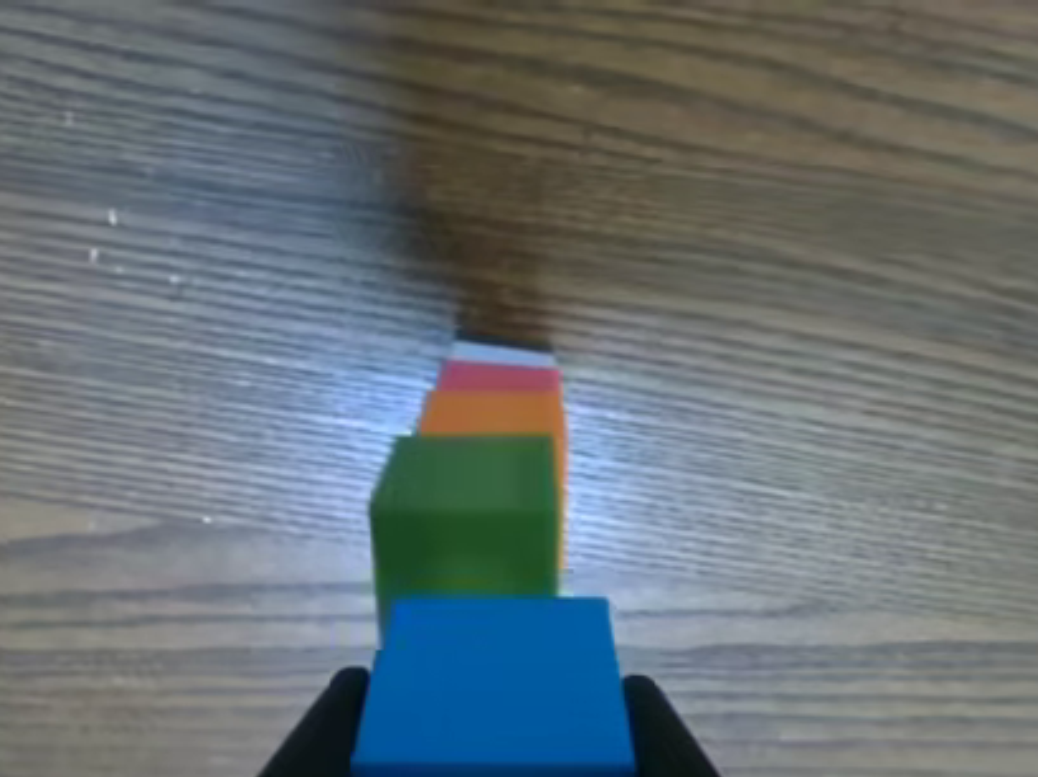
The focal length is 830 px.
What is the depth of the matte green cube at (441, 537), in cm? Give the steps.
True span ≈ 2.6 cm
Edges: (371, 537), (557, 537)
Span in the image = 557 - 371 = 186 px
Distance from the camera = focal length · true span / span in the image = 830 · 2.6 / 186 = 11.6 cm
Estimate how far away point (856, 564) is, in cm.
22.9
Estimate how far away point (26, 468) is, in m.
0.225
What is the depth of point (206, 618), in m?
0.241
